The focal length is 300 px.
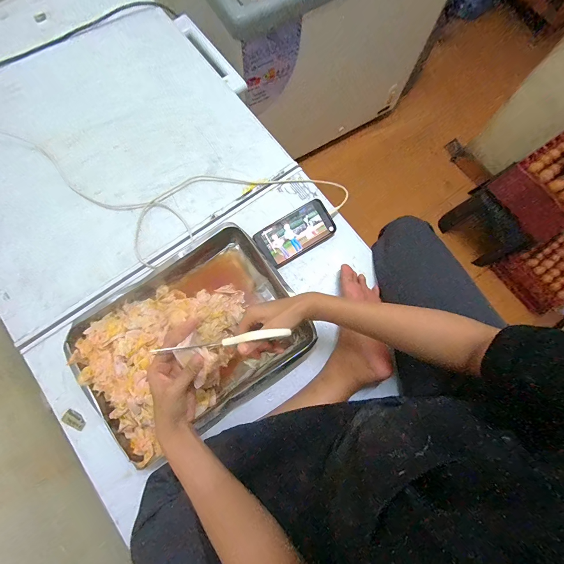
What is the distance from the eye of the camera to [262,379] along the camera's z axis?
50.8 cm

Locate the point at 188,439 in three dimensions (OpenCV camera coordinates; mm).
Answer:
(-125, 210, 392)

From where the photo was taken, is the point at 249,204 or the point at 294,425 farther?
the point at 249,204

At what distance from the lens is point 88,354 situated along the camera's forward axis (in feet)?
1.684

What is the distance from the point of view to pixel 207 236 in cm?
58.6

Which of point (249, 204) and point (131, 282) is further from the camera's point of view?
point (249, 204)

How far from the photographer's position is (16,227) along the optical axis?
2.048 ft

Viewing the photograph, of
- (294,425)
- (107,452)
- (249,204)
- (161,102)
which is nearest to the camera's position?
(294,425)

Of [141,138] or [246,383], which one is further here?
[141,138]

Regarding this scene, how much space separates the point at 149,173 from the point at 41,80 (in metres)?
0.367

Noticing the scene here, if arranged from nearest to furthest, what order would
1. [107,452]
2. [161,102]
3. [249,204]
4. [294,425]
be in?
1. [294,425]
2. [107,452]
3. [249,204]
4. [161,102]

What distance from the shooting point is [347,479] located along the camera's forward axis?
15.88 inches

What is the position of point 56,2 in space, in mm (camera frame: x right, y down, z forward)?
(-580, -718, 784)

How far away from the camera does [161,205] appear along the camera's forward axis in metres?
0.641

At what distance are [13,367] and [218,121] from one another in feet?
2.304

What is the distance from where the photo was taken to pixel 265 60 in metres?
1.031

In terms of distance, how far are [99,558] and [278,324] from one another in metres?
0.543

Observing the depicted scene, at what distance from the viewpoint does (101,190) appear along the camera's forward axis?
651 millimetres

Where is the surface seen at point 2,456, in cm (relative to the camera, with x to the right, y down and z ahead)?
(-47.3, 29.5, 48.6)

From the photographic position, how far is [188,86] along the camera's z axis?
29.14 inches

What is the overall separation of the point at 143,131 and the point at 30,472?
722mm

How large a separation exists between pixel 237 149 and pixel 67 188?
14.96 inches

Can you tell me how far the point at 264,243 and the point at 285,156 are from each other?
0.225 m
